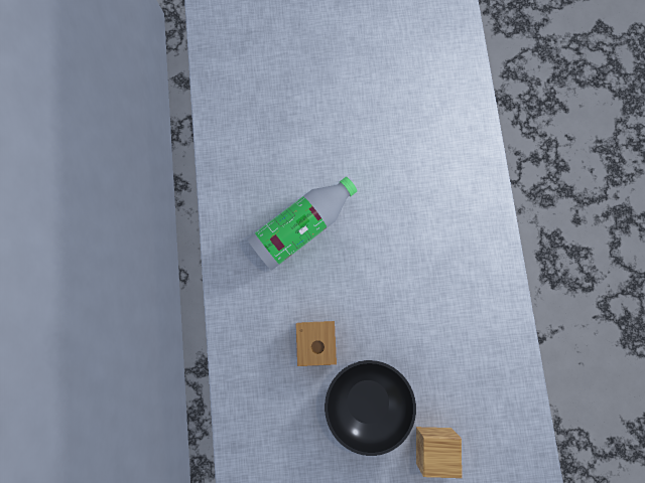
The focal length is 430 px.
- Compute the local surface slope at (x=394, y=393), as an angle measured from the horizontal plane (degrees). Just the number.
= 34
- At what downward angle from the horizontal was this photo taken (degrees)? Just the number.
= 81
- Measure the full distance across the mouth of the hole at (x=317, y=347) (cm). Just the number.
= 2.0
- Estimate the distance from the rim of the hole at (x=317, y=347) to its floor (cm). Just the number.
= 1.6
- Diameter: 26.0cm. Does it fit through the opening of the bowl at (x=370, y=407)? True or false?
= False.
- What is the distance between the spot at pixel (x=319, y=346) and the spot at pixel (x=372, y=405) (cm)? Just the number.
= 12.0
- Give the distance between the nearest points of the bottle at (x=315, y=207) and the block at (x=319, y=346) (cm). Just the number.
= 8.9
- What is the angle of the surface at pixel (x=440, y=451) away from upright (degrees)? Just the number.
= 90
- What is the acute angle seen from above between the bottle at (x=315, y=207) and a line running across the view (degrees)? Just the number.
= 38
